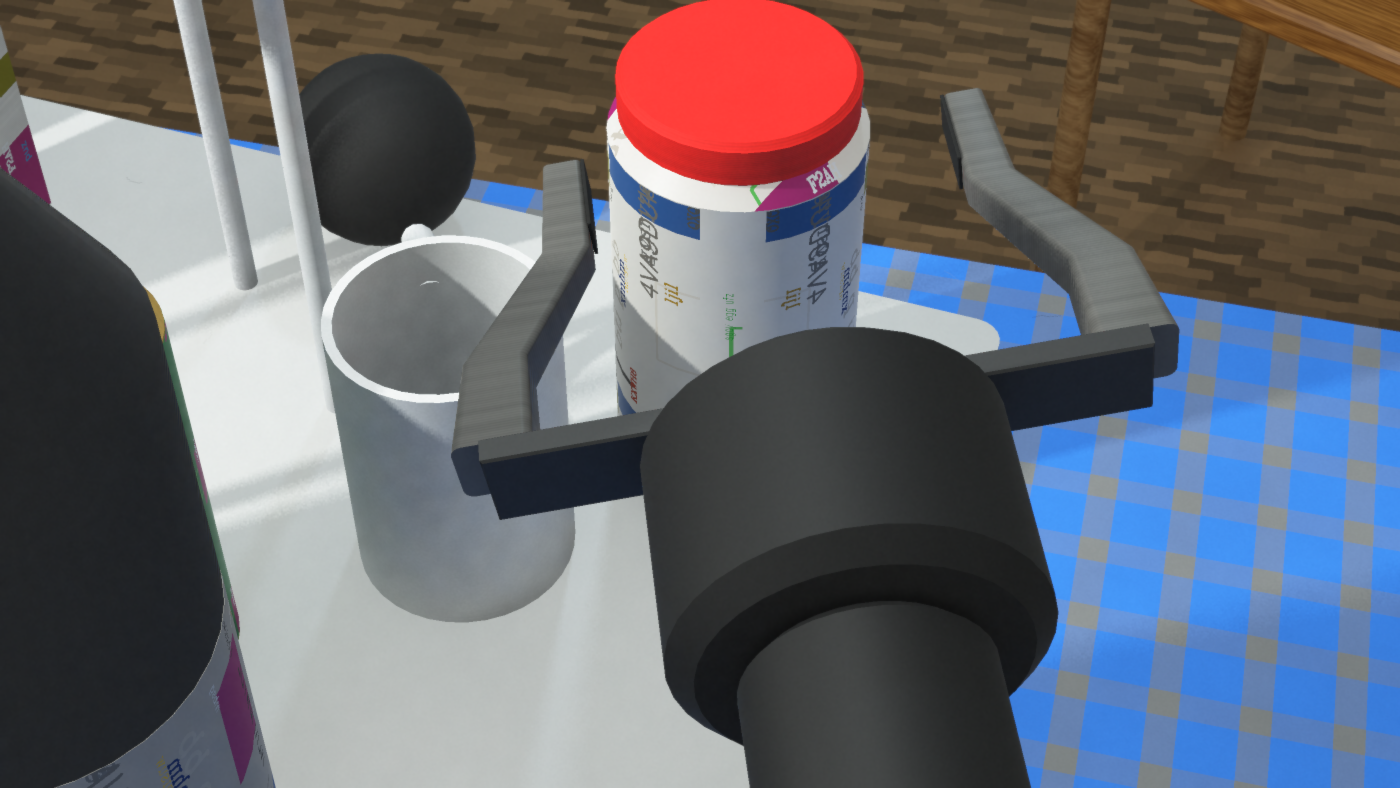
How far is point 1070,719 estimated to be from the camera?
625 mm

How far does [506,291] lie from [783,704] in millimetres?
295

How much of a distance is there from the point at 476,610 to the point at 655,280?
0.118 metres

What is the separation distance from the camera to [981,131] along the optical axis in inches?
17.93

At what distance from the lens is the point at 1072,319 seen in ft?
2.428

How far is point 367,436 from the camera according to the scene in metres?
0.598

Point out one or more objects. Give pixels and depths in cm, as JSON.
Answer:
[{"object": "ball", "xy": [385, 147], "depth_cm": 71.6}, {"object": "jar", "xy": [731, 189], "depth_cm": 57.6}]

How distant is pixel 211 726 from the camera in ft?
1.493

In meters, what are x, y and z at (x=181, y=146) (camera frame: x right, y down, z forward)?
(-0.194, -0.093, 0.802)

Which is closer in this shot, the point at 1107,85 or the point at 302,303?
the point at 302,303

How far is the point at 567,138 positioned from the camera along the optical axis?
2233mm

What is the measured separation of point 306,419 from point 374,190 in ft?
0.265

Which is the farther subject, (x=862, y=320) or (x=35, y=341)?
(x=862, y=320)

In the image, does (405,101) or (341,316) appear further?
(405,101)

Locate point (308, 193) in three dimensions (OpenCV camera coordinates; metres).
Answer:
(-0.117, -0.060, 0.640)

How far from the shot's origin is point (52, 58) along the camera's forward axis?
2326 millimetres

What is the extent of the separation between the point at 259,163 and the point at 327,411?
13.2 cm

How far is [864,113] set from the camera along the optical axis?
60.3 centimetres
